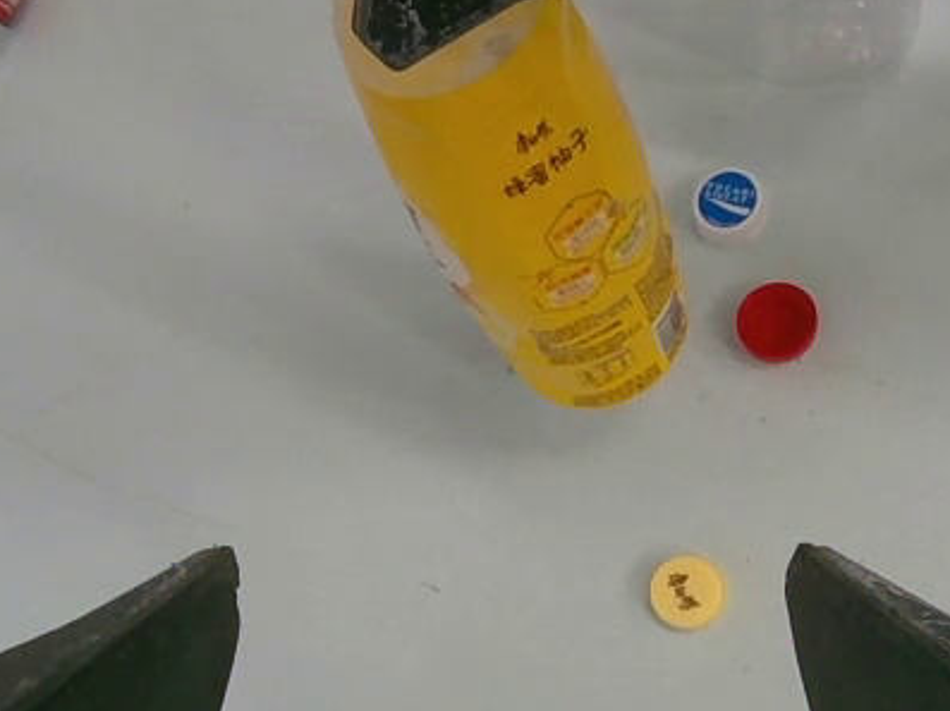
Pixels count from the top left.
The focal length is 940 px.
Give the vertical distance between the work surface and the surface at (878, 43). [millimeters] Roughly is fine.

22 mm

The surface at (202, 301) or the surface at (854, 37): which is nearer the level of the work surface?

the surface at (202, 301)

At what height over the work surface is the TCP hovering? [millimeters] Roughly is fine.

247 mm

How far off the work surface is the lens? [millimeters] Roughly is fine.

388 mm

